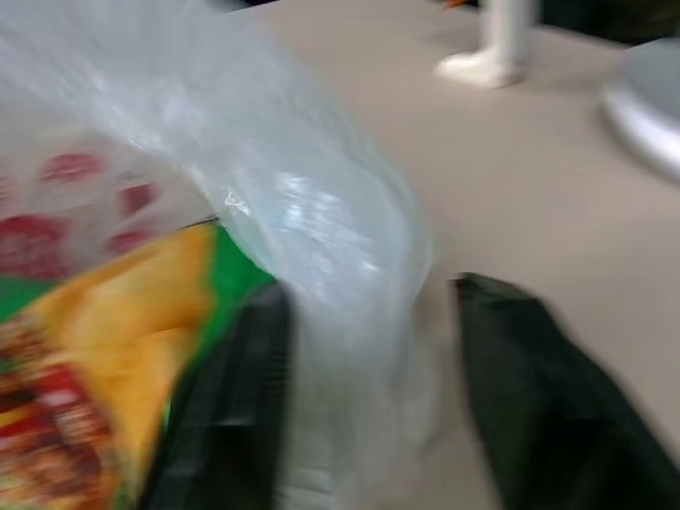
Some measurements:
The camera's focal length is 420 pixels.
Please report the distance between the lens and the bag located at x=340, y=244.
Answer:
10.1 centimetres
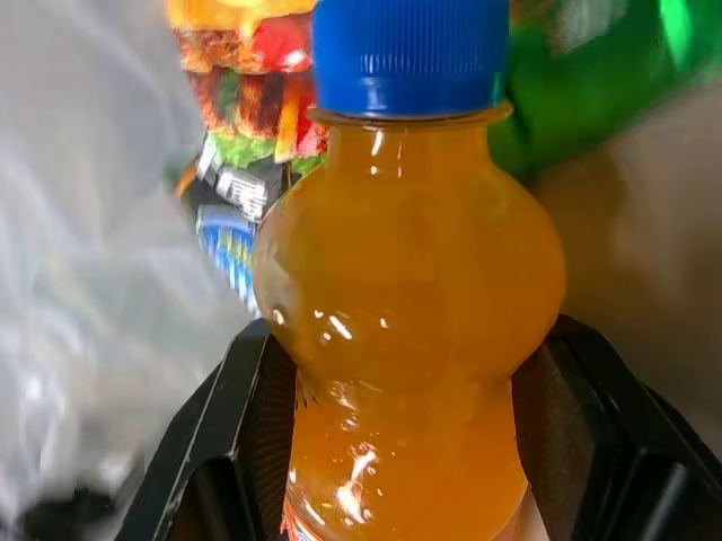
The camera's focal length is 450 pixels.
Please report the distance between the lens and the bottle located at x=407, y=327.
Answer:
6.6 centimetres
